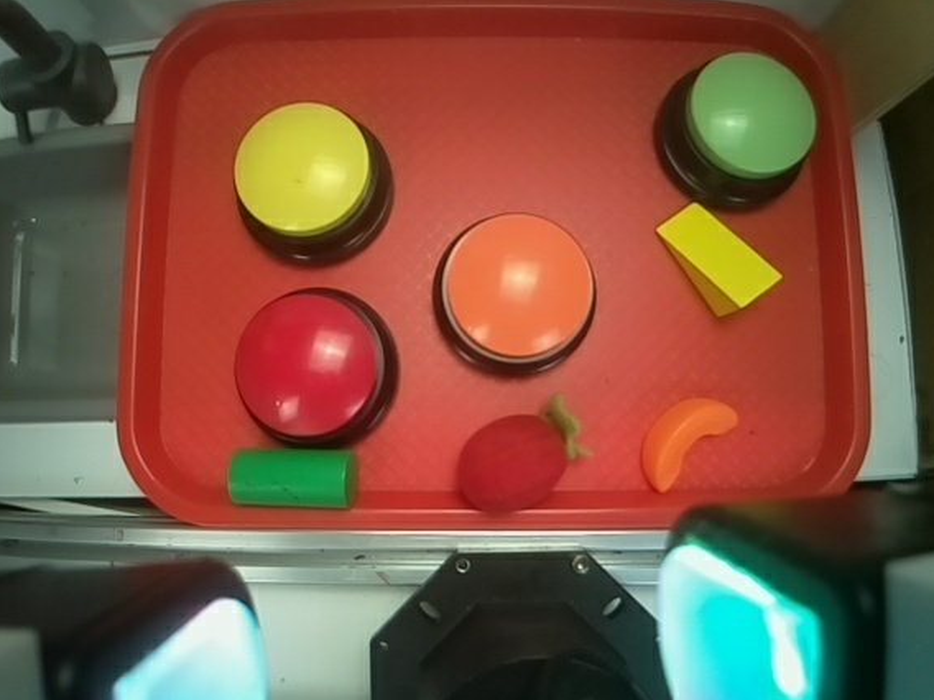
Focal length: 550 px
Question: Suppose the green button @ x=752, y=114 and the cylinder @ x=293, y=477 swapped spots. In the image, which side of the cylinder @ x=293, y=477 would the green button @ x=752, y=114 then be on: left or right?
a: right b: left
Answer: b

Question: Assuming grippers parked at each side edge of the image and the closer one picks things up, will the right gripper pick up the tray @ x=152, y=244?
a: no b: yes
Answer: a

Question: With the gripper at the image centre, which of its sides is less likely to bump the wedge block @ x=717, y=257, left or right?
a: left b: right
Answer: a

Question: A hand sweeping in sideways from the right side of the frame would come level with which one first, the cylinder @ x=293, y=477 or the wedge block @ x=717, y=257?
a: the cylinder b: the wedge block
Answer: b

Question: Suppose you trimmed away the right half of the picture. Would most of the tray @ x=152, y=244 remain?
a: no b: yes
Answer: b

